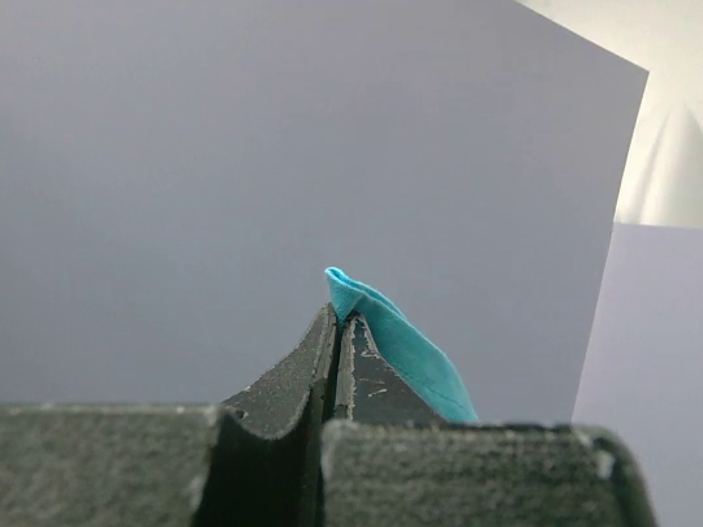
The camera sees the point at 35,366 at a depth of 689 millimeters.
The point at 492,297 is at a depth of 935 millimeters.
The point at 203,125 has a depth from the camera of 711 millimeters.
